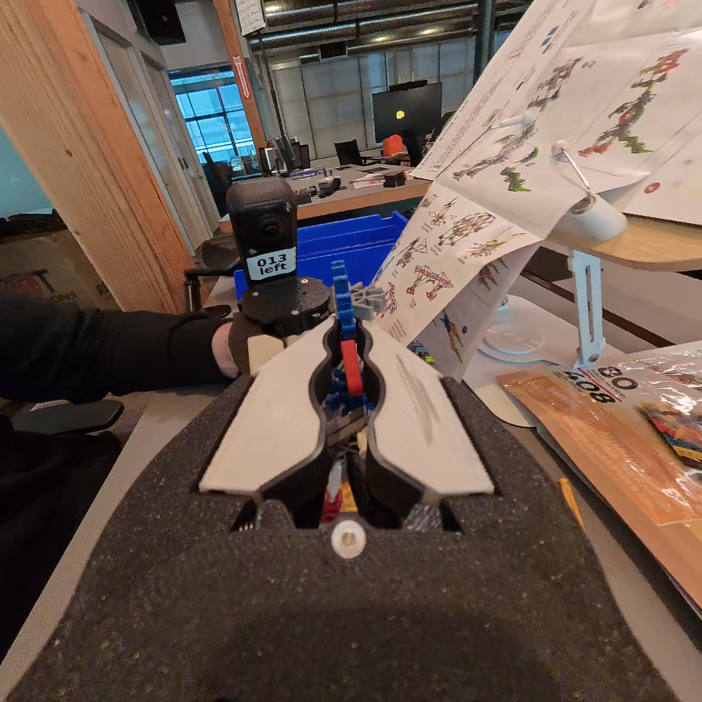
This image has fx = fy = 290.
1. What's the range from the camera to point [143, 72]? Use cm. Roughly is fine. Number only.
374
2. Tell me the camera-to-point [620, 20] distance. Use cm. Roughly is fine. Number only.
22
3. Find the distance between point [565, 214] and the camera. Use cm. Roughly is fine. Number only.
18
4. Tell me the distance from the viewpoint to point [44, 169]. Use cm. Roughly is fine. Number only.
62
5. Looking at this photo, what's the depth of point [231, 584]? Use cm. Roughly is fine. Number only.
5
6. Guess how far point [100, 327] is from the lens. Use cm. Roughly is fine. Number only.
36
